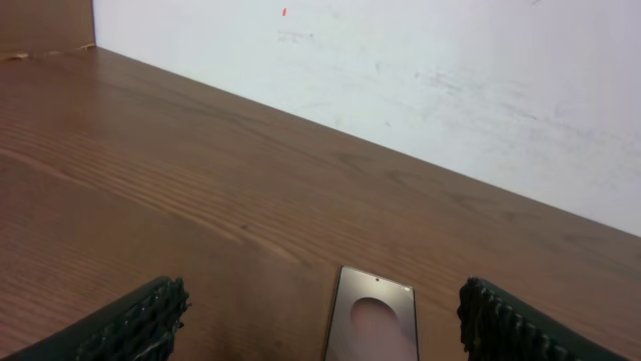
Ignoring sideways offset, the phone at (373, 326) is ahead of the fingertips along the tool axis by 0.126 m.
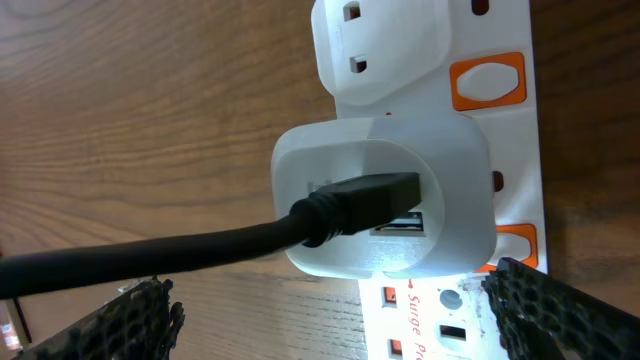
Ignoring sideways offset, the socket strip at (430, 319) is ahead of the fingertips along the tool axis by 0.017 m.
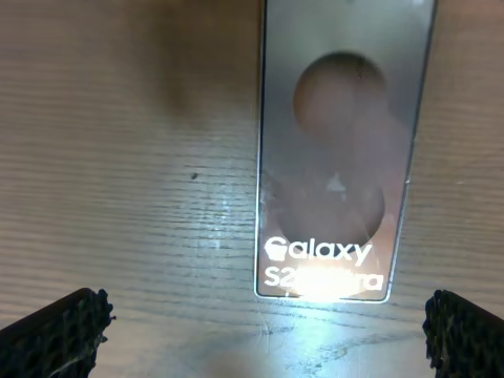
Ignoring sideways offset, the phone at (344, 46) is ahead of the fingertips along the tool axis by 0.107 m.
